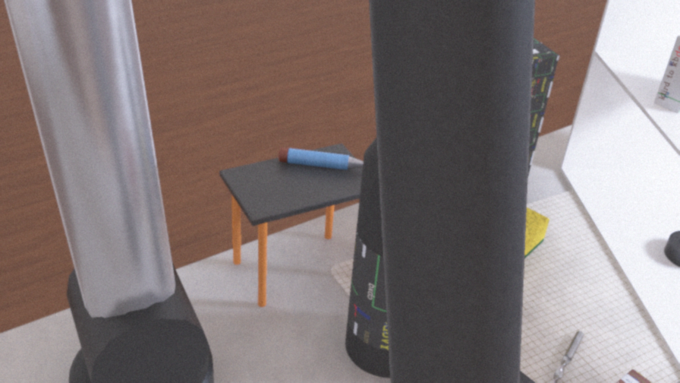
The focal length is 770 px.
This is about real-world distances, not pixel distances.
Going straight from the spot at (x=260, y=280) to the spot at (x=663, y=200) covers 578 mm.
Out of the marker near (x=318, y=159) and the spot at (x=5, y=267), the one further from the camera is the spot at (x=5, y=267).
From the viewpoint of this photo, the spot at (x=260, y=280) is 818 mm away.
